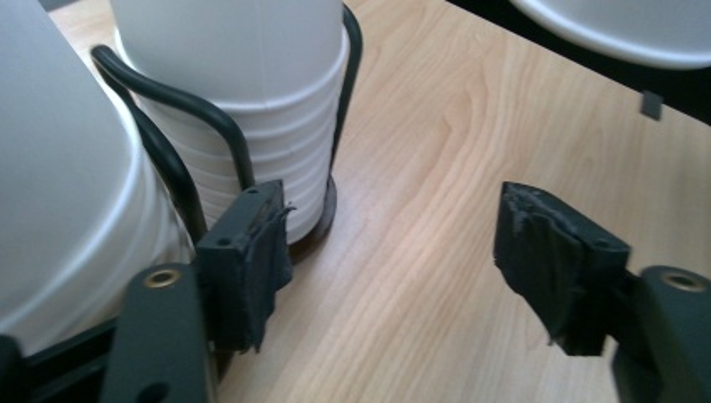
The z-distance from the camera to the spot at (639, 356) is 0.063 m.
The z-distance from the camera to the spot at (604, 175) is 0.320 m.
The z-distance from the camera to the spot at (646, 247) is 0.282 m.
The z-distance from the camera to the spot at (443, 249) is 0.252 m.
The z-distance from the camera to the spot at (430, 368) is 0.207 m.
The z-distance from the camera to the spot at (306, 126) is 0.150 m.
